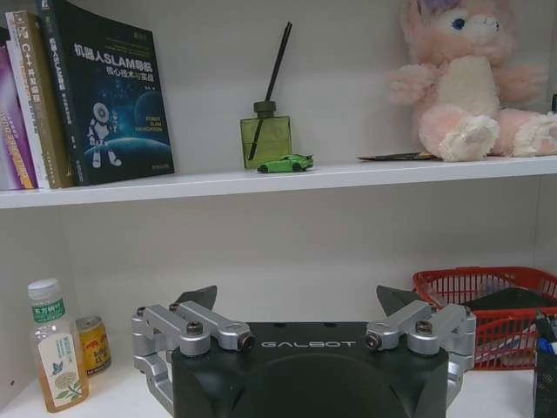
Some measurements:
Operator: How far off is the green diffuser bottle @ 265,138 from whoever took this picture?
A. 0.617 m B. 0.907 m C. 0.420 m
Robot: A.
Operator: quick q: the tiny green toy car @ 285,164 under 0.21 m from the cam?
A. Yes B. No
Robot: B.
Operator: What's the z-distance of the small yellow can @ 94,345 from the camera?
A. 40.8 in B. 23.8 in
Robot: B.
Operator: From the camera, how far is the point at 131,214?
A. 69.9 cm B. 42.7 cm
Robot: A.
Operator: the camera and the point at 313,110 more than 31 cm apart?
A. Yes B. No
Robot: A.
